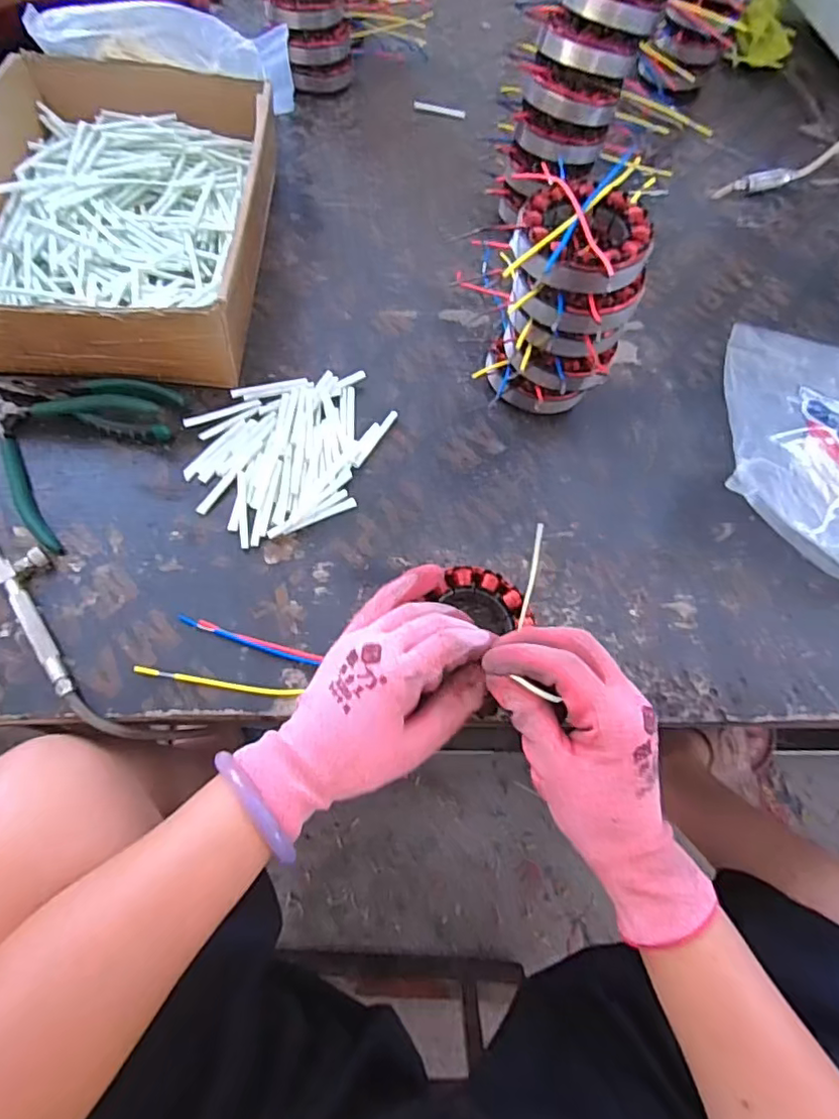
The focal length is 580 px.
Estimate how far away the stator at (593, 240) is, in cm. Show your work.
Opposite edges: (509, 243), (653, 243)
Physical size ≈ 9.5 cm
Size in the image = 653 − 509 = 144 px
Distance from the camera = focal length × physical size / size in the image = 580 × 9.5 / 144 = 38.3 cm
